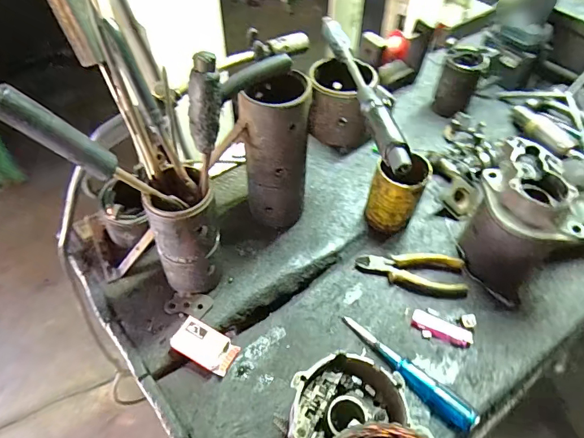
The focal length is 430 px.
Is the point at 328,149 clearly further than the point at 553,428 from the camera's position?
No

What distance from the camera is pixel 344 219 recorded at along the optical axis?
2.262 ft

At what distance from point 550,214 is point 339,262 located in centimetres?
28.9

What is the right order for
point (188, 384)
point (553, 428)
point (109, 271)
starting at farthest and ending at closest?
1. point (553, 428)
2. point (109, 271)
3. point (188, 384)

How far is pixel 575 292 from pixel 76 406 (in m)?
1.363

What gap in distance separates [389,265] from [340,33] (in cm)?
32.9

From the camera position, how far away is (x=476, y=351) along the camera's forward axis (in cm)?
57.0

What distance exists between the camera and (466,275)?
63.1 cm

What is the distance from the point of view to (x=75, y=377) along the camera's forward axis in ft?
4.496

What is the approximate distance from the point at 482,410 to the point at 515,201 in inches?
10.31

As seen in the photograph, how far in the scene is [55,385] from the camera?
136.3 cm

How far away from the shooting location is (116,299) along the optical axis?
595mm

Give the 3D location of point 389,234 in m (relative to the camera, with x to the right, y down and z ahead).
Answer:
(0.154, 0.024, 0.673)

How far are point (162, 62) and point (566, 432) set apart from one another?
1382 mm

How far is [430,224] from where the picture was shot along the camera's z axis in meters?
0.690

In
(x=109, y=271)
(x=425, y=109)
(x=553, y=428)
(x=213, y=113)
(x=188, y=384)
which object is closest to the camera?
(x=213, y=113)

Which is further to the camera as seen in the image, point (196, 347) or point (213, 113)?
point (196, 347)

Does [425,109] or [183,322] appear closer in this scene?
[183,322]

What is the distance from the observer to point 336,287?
624 millimetres

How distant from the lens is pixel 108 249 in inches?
24.93

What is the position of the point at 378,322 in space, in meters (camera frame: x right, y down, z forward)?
(0.120, 0.144, 0.597)

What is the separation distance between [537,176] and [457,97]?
0.337 metres

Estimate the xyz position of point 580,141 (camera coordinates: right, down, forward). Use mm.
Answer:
(527, -141, 783)
